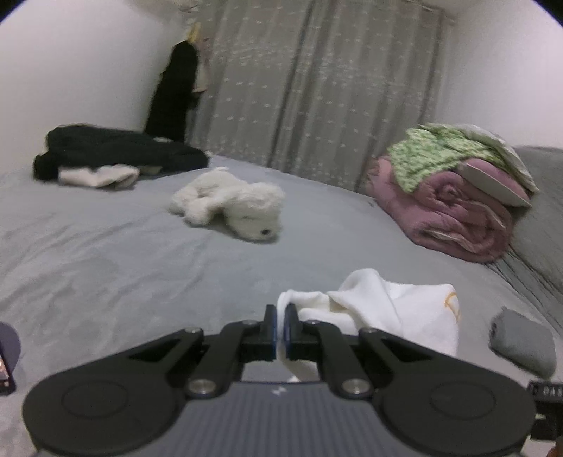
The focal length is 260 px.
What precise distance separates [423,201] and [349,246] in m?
0.431

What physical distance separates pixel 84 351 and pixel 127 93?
2.187 meters

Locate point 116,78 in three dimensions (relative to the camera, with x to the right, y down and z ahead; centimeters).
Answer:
(-123.2, -128.4, 137.8)

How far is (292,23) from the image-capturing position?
171.3 centimetres

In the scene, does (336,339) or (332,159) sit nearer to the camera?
(336,339)

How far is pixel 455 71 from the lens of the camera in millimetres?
1531

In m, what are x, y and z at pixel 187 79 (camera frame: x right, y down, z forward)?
(-0.811, -1.483, 1.851)

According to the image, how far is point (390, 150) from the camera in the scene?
1.125 m

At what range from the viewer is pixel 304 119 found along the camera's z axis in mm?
2070

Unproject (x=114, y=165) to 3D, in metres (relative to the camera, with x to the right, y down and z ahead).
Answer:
(-0.479, -0.241, 0.625)

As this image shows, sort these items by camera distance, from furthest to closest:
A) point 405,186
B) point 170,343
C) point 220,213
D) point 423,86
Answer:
point 423,86 → point 405,186 → point 220,213 → point 170,343

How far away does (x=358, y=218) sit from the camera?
0.912 m

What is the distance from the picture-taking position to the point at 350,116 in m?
2.028

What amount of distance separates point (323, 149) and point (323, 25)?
4.011 ft

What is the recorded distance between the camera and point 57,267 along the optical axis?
0.272 m

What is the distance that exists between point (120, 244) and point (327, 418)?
0.432 metres

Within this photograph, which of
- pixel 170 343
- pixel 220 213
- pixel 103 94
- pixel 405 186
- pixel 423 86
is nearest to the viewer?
pixel 170 343

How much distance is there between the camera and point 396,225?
0.985m

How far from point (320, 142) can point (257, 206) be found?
1891mm

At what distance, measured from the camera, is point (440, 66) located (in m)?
1.675

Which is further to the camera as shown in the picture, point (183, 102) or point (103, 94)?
point (183, 102)

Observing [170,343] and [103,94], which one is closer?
[170,343]

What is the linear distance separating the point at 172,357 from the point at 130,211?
1.734 feet
